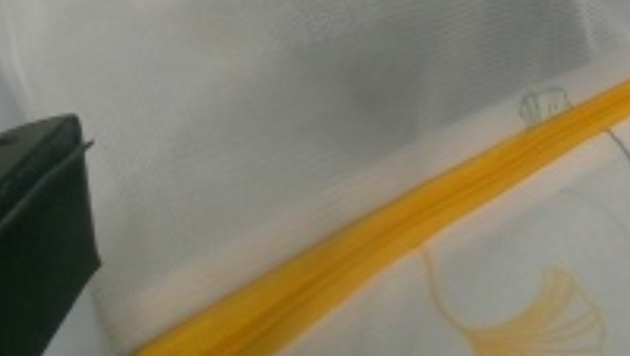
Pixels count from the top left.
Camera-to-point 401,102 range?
0.212 meters
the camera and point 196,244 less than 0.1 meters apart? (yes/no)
no
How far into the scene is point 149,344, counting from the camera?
0.174 meters
